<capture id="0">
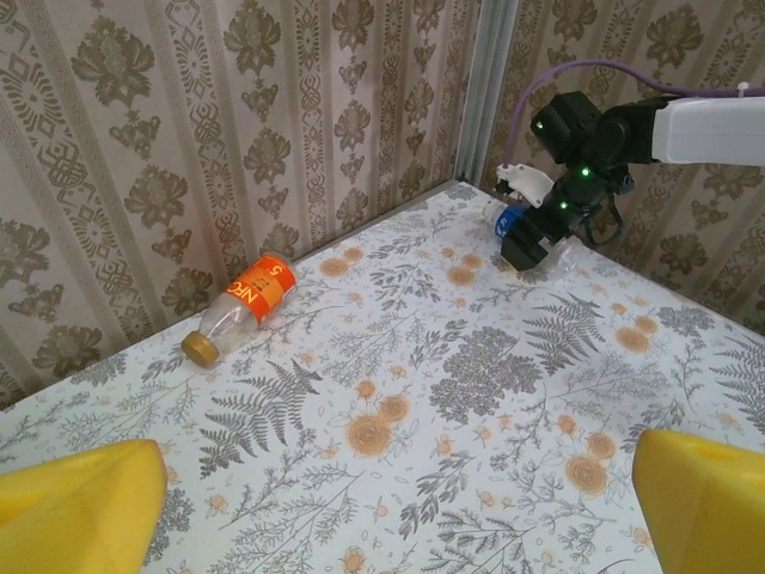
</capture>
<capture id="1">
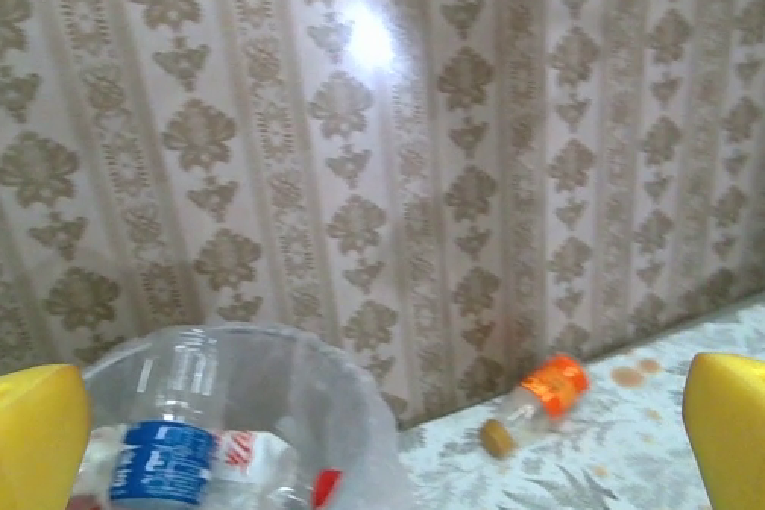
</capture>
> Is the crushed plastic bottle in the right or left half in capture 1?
Right.
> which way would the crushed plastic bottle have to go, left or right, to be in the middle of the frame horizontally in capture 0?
Right.
